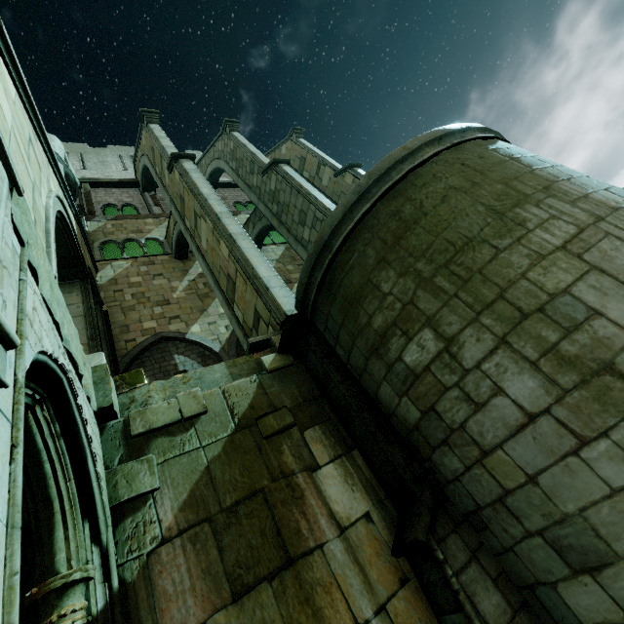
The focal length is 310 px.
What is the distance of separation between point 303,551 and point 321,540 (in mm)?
263

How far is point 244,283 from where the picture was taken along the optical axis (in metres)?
8.27

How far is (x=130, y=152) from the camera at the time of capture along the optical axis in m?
28.6

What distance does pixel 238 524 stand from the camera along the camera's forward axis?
4027mm

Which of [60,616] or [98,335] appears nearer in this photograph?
[60,616]

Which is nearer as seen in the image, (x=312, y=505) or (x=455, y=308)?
(x=455, y=308)

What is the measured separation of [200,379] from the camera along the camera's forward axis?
5.64 meters

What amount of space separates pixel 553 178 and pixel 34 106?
25.2 ft

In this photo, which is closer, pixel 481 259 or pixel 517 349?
pixel 517 349

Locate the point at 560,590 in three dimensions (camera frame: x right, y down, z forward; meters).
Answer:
(2.47, 2.77, 3.11)

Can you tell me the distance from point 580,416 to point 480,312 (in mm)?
1355

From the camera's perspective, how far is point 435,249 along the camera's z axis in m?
4.20

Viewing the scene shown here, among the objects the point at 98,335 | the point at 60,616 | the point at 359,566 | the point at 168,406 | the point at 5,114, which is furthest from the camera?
the point at 98,335

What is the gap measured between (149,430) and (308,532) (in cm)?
265

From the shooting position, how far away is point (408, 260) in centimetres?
439

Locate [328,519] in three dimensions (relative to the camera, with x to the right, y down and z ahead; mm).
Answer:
(221, 2851, 4293)

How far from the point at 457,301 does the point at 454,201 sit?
149 centimetres

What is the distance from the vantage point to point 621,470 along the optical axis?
9.02ft

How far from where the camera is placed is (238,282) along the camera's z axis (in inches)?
340

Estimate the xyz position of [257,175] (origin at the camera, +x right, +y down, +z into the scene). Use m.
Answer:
(-2.71, -6.87, 15.64)

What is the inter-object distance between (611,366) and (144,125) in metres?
19.9

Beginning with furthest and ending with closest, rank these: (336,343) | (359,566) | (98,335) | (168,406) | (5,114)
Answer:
(98,335) > (336,343) > (168,406) > (359,566) > (5,114)

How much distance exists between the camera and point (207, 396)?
5.25 metres
